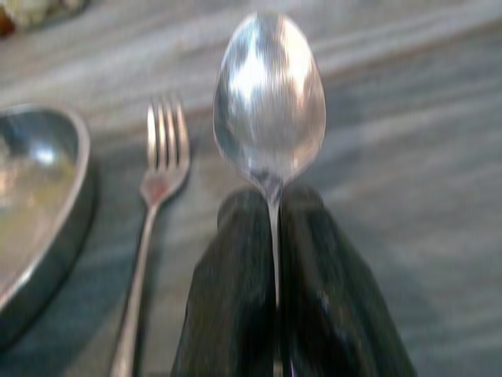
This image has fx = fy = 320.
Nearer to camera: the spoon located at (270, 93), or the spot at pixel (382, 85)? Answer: the spoon located at (270, 93)
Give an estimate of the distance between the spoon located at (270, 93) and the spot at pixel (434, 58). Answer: 92 millimeters
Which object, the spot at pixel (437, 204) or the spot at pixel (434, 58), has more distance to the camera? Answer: the spot at pixel (434, 58)
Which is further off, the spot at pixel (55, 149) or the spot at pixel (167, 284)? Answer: the spot at pixel (55, 149)
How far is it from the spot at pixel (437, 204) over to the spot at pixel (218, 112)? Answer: 84 millimeters
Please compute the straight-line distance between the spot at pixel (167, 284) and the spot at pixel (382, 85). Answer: 128 millimeters
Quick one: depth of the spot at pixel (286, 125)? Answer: 113 millimeters
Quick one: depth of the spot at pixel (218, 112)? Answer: 120 millimeters
